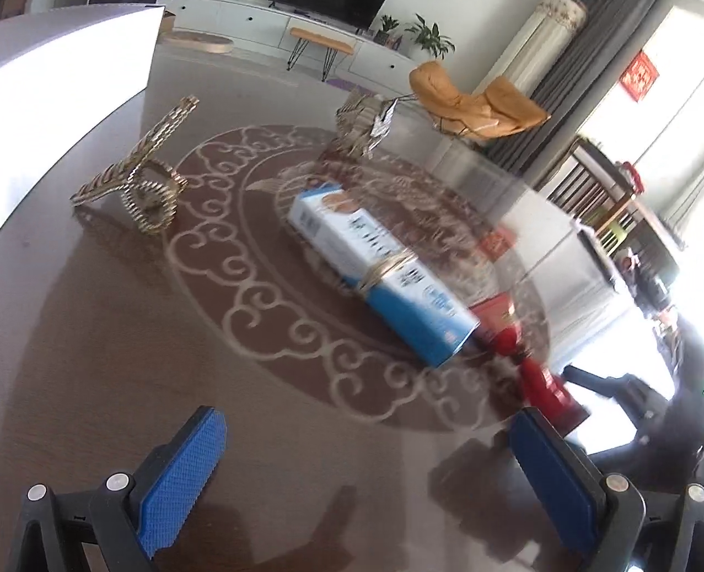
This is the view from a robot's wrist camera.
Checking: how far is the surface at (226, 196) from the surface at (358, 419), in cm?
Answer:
Roughly 17.0 centimetres in a straight line.
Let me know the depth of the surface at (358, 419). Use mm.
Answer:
I'd estimate 160 millimetres.
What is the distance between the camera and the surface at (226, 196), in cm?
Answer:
Approximately 22.2 centimetres.
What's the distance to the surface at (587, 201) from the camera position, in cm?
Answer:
I'd say 188.5 centimetres.
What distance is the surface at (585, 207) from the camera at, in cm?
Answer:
The camera is 190.8 centimetres from the surface at (585, 207).
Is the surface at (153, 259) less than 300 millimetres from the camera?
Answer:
yes
